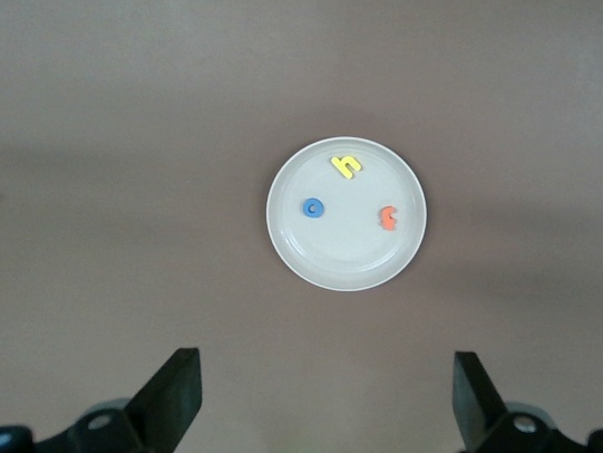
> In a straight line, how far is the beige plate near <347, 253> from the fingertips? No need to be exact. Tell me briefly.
Around 406 millimetres, I'd say.
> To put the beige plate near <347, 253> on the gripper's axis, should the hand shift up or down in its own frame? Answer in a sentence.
Move down.
